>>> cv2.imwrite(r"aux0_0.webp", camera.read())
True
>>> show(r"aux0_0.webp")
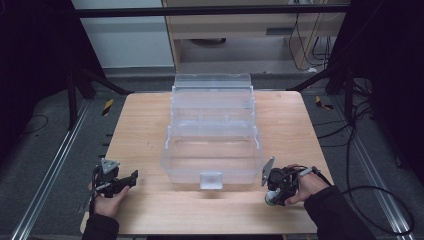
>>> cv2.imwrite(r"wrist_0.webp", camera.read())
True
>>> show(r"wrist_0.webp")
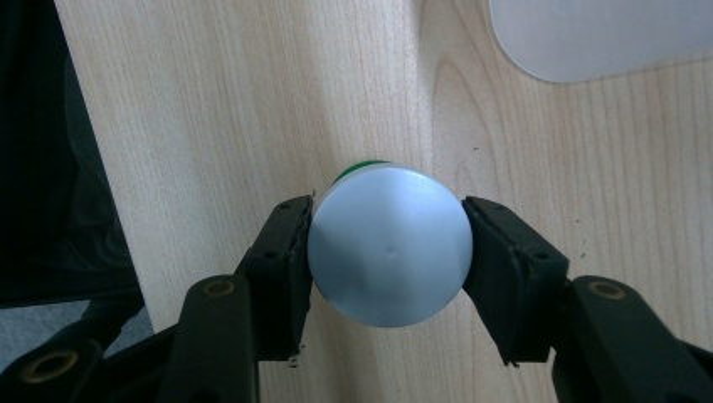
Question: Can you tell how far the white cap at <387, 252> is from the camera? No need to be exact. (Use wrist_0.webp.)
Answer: 84 mm

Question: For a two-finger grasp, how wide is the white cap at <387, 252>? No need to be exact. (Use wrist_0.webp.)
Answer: 39 mm

